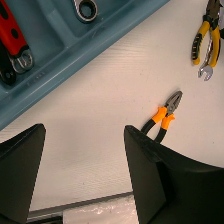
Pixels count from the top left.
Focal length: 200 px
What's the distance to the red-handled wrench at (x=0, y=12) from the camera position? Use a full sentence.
The picture puts the red-handled wrench at (x=0, y=12) at a depth of 24.7 centimetres.
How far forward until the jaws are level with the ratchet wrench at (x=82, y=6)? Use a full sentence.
In the pointing direction, the distance still to close between the jaws and the ratchet wrench at (x=82, y=6) is 23.2 centimetres.
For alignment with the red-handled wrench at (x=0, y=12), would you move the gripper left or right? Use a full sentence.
Relative to the gripper, the red-handled wrench at (x=0, y=12) is on the left.
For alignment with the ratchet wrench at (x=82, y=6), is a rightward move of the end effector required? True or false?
false
